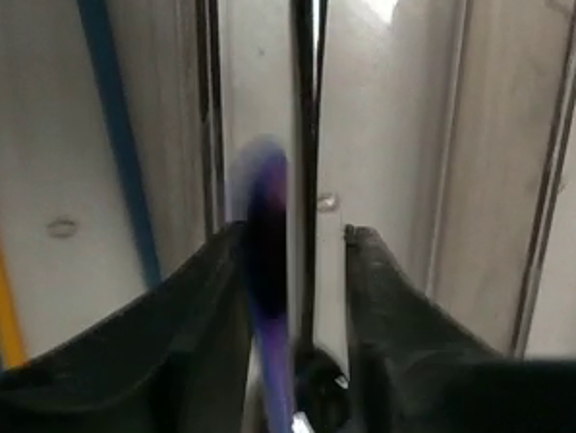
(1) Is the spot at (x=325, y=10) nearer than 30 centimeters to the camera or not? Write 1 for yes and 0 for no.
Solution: 1
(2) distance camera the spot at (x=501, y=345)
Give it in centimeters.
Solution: The camera is 29 centimeters from the spot at (x=501, y=345).
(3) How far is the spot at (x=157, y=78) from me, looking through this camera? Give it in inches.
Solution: It's 8 inches away.
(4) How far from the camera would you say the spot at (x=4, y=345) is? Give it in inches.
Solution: Close to 9 inches.
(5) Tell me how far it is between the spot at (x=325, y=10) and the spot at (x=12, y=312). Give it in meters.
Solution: Somewhere around 0.13 meters.
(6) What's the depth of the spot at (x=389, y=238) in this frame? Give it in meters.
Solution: That's 0.25 meters.
